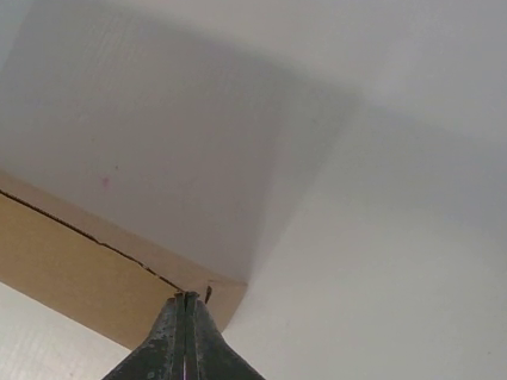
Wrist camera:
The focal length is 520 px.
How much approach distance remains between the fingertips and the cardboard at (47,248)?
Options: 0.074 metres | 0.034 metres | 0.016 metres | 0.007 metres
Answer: 0.034 metres
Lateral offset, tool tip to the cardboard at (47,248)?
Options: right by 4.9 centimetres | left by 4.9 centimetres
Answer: left by 4.9 centimetres
